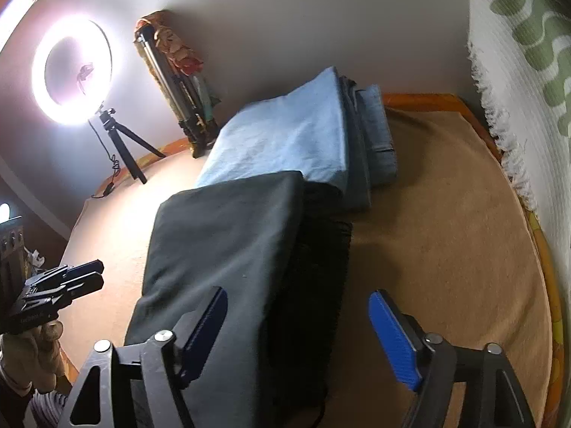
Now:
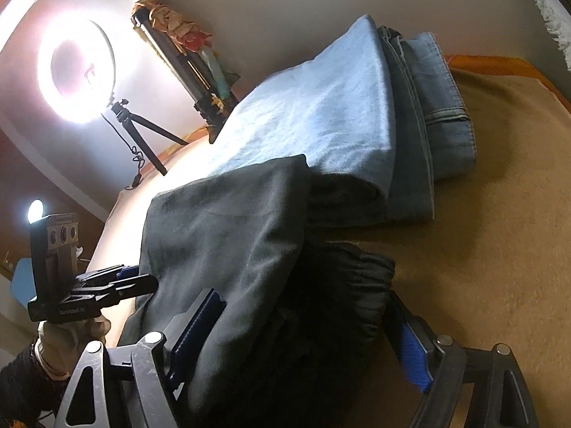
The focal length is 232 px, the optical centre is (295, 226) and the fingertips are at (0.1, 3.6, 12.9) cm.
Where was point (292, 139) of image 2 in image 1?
[279, 160]
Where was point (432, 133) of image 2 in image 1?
[369, 159]
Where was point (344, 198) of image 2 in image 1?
[320, 197]
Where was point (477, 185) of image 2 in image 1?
[397, 188]
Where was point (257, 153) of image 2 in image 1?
[250, 168]
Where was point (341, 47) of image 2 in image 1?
[311, 91]
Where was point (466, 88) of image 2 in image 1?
[398, 123]
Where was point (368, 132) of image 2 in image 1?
[333, 159]
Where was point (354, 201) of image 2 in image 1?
[326, 198]
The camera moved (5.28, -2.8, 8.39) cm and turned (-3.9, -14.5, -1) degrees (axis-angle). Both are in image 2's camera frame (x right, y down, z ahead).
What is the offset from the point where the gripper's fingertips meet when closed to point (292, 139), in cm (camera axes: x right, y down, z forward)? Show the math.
In image 1: (279, 160)
Lens distortion: small
Without the rotation = (279, 160) rotated by (3.9, 14.5, 1) degrees = (340, 142)
Shift in x = 340 - 292 = 48 px
Pixels from centre = 340 - 295 = 45 px
Depth = (focal length * move right - pixels from centre * move ahead) / shift = (232 * 5.28 - 45 * 8.39) / 48 = (1224.96 - 377.55) / 48 = 847.41 / 48 = 17.7 cm
Right of the camera ~ -0.2 cm
Down from the camera ~ -7.1 cm
From the fingertips = (right, down, depth) - fingertips = (-0.2, -7.1, 17.7) - (0.1, 3.6, 12.9) = (-0.3, -10.7, 4.8) cm
Between the fingers? no
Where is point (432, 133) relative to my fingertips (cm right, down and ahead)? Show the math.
In image 1: (369, 159)
Lens distortion: too large to triangulate
Estimated depth ~ 12.2 cm
Right of the camera ~ 8.9 cm
Down from the camera ~ -6.1 cm
From the fingertips = (right, down, depth) - fingertips = (8.9, -6.1, 12.2) - (0.1, 3.6, 12.9) = (8.8, -9.7, -0.7) cm
Between the fingers? no
